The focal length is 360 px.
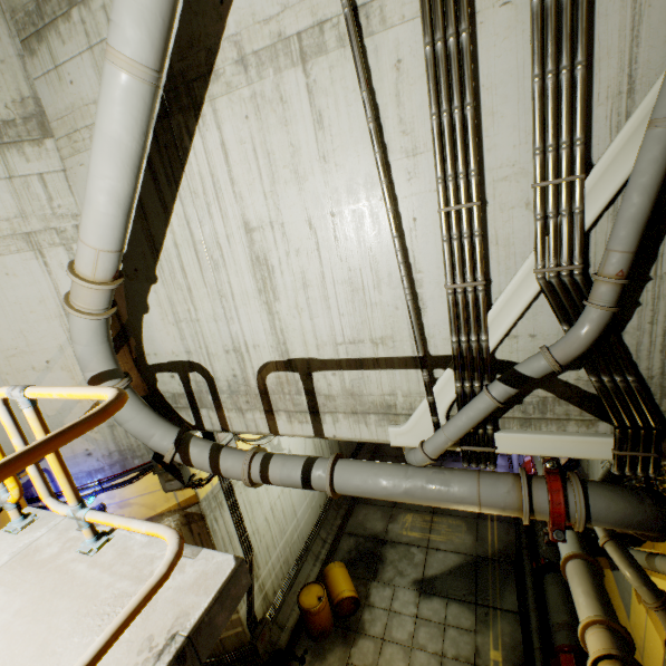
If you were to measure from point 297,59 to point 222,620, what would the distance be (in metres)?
5.16

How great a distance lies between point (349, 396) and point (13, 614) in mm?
3827

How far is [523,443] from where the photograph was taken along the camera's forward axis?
4.39 m

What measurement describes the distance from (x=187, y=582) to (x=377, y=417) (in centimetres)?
334

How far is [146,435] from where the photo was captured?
5839 millimetres

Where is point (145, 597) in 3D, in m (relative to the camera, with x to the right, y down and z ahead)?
(-0.98, 1.38, 1.86)

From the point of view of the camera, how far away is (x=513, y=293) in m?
3.89

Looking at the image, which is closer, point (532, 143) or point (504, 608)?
point (532, 143)

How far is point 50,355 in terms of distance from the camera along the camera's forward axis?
6.39 m

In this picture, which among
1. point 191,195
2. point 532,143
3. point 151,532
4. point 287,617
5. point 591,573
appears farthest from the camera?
point 287,617

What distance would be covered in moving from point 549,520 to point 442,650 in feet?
24.3

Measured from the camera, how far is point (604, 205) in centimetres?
336

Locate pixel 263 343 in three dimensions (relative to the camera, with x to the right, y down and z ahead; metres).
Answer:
(-1.06, 0.16, 5.50)

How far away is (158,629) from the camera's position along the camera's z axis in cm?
200

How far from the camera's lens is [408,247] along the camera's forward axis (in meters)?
4.24

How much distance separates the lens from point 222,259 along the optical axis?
5.28 meters

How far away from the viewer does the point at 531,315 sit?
3980 mm

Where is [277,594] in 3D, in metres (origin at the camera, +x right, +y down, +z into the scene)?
(-1.57, 7.38, 10.00)

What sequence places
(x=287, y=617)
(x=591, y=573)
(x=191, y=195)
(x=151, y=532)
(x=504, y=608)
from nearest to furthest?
(x=151, y=532) → (x=191, y=195) → (x=591, y=573) → (x=504, y=608) → (x=287, y=617)

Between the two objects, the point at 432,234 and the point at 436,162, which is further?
the point at 432,234

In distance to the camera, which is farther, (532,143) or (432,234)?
(432,234)

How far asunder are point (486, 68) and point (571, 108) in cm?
88

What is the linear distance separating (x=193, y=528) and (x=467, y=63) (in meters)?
9.17
